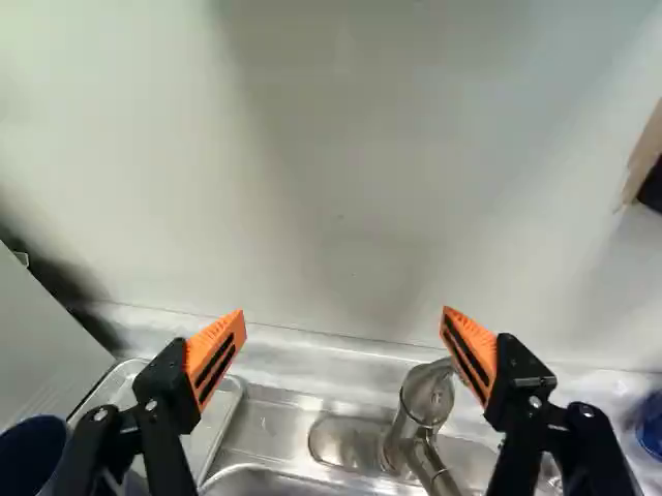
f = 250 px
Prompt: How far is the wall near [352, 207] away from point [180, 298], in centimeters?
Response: Around 32.3 centimetres, point to point.

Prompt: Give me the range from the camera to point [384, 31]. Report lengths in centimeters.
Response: 16.2 centimetres from the camera.

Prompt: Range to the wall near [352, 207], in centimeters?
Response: Its depth is about 24.5 centimetres.

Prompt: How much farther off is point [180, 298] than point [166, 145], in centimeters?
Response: 15.4 centimetres farther.

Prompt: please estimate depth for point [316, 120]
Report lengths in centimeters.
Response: 20.3 centimetres, roughly.

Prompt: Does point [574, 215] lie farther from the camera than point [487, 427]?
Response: No

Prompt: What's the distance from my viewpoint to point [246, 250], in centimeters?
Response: 30.4 centimetres from the camera.

